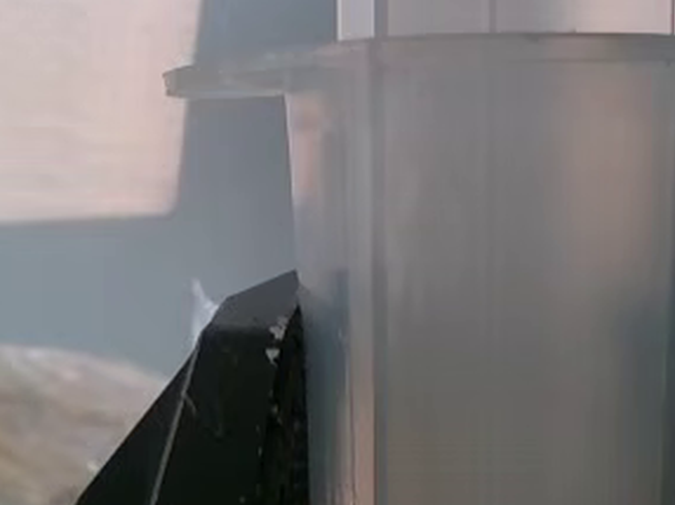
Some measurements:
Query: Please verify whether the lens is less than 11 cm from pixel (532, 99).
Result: Yes.
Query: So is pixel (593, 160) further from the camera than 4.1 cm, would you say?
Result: Yes.
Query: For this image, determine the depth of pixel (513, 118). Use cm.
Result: About 7.3 cm.
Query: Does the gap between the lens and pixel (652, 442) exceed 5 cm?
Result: Yes.
